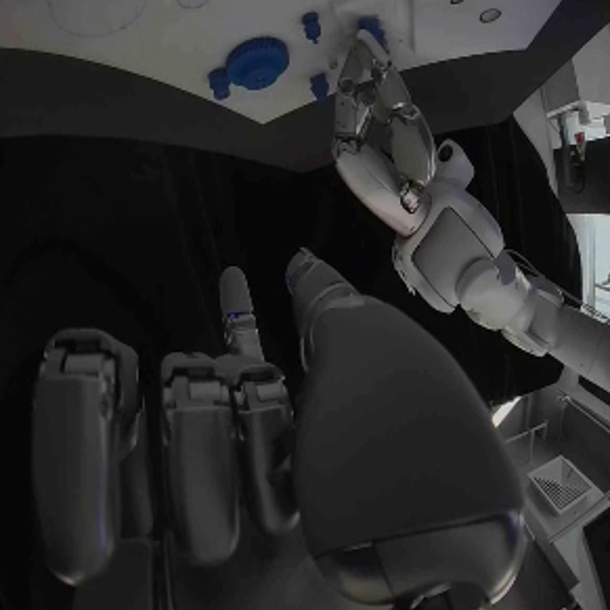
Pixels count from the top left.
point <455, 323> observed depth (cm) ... 111.7
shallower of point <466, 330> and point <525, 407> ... point <466, 330>
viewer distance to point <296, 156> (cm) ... 68.9
